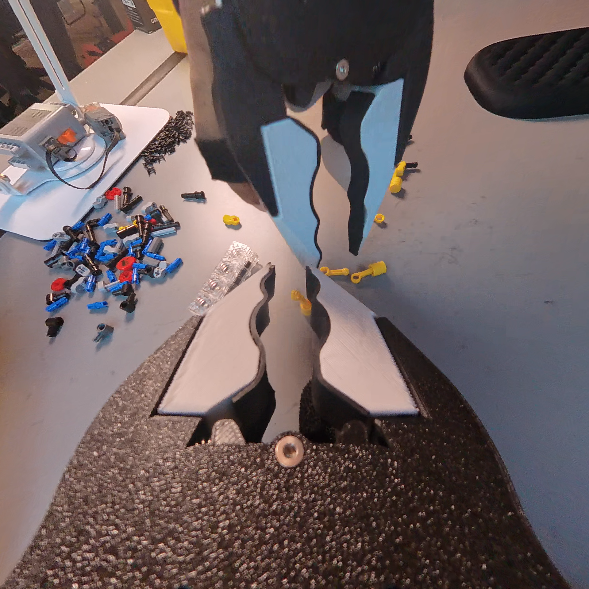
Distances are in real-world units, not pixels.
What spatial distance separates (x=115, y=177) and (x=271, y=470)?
0.34m

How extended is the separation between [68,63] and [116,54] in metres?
2.03

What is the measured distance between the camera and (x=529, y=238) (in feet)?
0.62

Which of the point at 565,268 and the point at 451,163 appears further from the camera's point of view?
the point at 451,163

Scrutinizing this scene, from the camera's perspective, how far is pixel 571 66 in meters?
0.24

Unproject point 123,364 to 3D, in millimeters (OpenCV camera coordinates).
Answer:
(-126, 52, 182)

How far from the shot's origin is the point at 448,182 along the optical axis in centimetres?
22.4

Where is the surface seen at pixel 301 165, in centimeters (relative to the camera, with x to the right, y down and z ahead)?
(0.3, -6.1, 11.6)

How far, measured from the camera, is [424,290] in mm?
181

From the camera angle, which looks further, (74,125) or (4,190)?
(74,125)

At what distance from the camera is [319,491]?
4.6cm

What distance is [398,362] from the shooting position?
3.05 inches

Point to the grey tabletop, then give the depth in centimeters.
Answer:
(478, 287), 17.7 centimeters

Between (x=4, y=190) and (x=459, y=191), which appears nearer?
(x=459, y=191)

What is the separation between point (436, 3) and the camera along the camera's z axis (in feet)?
1.26

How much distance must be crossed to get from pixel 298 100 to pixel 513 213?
20.3cm

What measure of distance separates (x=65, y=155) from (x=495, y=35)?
0.56 m

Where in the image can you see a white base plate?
(136, 127)

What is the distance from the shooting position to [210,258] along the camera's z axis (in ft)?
0.71

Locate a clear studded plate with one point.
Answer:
(228, 277)
